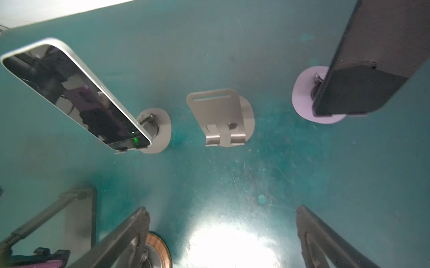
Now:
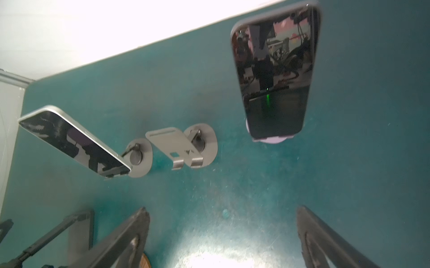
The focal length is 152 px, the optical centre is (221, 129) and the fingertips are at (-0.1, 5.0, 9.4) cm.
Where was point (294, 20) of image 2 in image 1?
out of view
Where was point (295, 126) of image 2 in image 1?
[378, 102]
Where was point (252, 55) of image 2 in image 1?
out of view
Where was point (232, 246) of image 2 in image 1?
[268, 235]
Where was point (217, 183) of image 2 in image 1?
[253, 165]
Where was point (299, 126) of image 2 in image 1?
[383, 102]
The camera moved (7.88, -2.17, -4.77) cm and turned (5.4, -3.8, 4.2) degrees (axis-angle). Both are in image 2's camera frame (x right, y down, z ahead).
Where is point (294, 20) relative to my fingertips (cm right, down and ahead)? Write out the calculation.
Match in image 1: out of view, so can't triangulate
Estimated depth ≈ 11.5 cm
Right of the camera ≈ 5.5 cm
Down from the camera ≈ -7.8 cm
From the fingertips = (right, down, depth) − fingertips = (5.5, -7.8, 11.5) − (-0.1, 5.0, 9.4) = (5.6, -12.8, 2.1) cm
Would the fingertips close on that exact spot? no
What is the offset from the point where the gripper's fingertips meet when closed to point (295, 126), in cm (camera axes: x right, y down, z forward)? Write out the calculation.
Match in image 1: (378, 102)
Lens distortion: small
With the camera's turn undone = (378, 102) rotated by (-5.4, 3.8, -4.2) degrees = (395, 103)
Parallax in x = 395 − 295 = 100 px
Pixels from centre = 395 − 221 = 174 px
Depth = (focal length × move right − pixels from centre × move ahead) / parallax = (152 × 7.88 − 174 × (-4.77)) / 100 = (1197.76 − (-829.98)) / 100 = 2027.74 / 100 = 20.3 cm
Right of the camera = (x − centre x) × depth / focal length = (295 − 221) × 20.3 / 152 = 9.9 cm
Down from the camera = (y − centre y) × depth / focal length = (126 − 129) × 20.3 / 152 = -0.4 cm
From the fingertips = (right, down, depth) − fingertips = (9.9, -0.4, 20.3) − (-0.1, 5.0, 9.4) = (10.0, -5.4, 10.9) cm
Would the fingertips close on that exact spot? no
